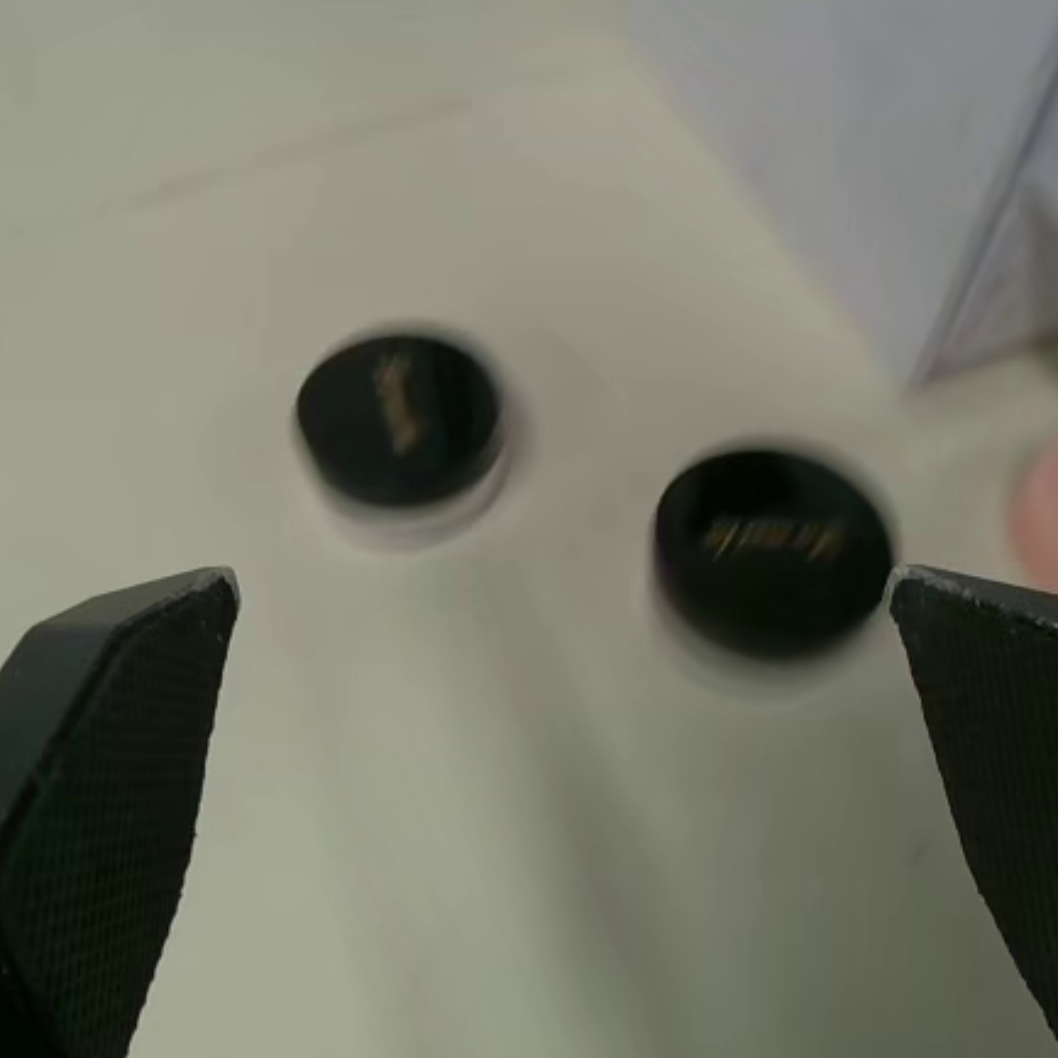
What is the 3D position of the black compact relative to the camera, given as x, y, z in mm with axes x right, y down, z forward? 65, 6, 209
